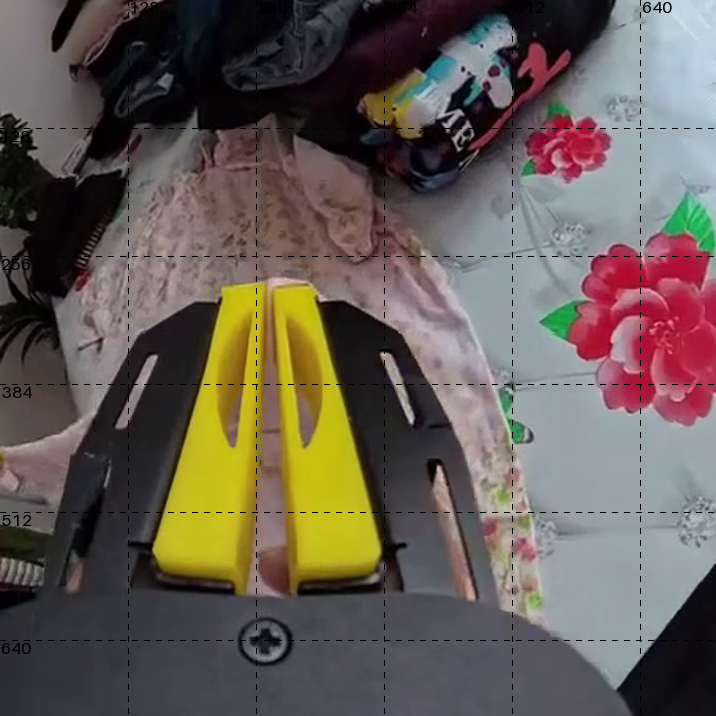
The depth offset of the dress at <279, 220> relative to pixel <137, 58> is -0.17 meters.
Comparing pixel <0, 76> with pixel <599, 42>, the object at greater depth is pixel <0, 76>.
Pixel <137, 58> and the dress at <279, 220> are 0.71 meters apart.
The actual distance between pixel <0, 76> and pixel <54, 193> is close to 0.96 meters.
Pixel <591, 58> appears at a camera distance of 0.46 meters.
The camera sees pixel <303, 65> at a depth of 0.47 meters.
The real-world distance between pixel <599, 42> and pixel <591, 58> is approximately 0.03 meters.
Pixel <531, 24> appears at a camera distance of 0.39 meters.
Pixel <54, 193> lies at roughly 1.10 meters from the camera.
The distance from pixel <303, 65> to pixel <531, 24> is 0.28 meters.
